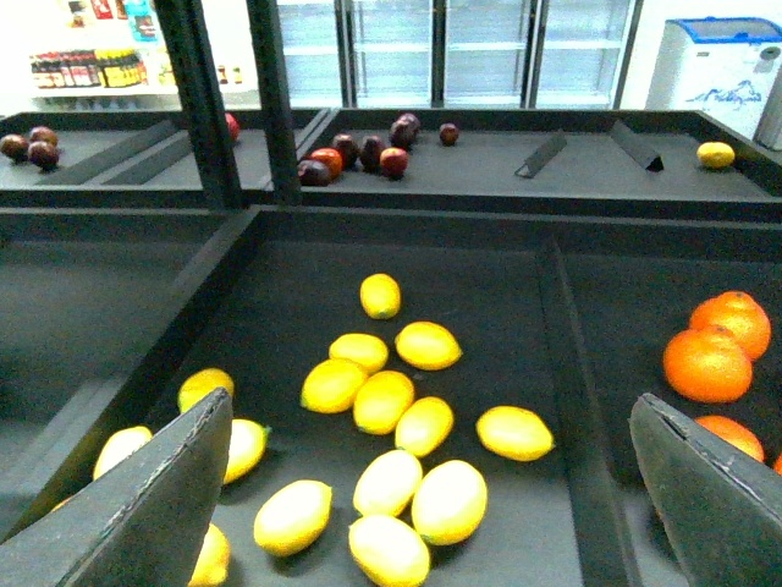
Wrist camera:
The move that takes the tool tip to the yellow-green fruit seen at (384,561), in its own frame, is one inch to the left, thirteen inches down and seven inches forward.
